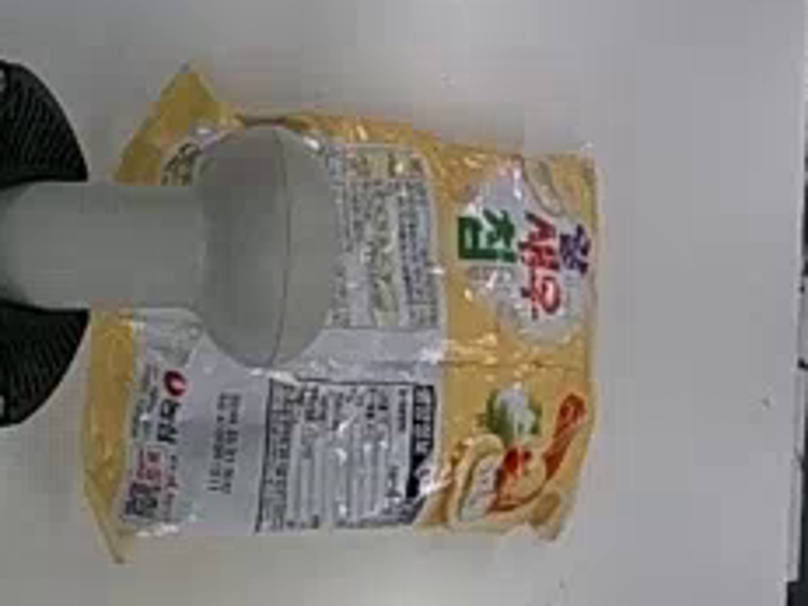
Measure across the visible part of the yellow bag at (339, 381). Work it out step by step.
True size ≈ 15.5 cm
Opposite edges: (336, 528), (345, 118)
Apparent size = √((345 − 336)² + (528 − 118)²) = 410 px
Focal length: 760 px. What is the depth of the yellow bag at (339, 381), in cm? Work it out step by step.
Distance from the camera = focal length × true size / apparent size = 760 × 15.5 / 410 = 28.7 cm
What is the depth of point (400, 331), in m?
0.285
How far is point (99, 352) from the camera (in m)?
0.270
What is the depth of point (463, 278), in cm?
30.2
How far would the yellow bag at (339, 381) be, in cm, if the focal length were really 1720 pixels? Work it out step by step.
Distance from the camera = focal length × true size / apparent size = 1720 × 15.5 / 410 = 65.0 cm
